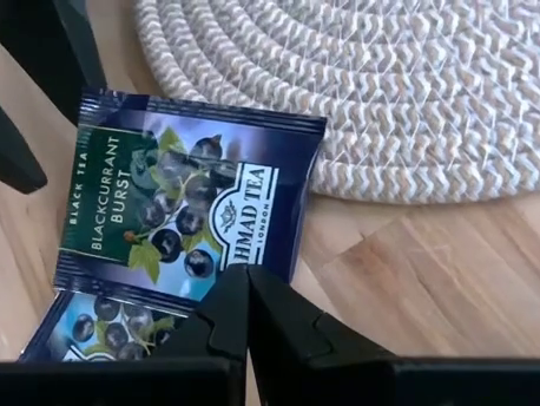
> Calculate the distance from the dark tea sachet @ (96, 328) to the dark blue blackcurrant sachet @ (190, 175).
They're about 58 mm apart.
> Planning a pinch grasp on the dark blue blackcurrant sachet @ (190, 175): how wide is it?
It measures about 74 mm.
> Depth estimate for the dark tea sachet @ (96, 328), please.
Maybe 123 mm.
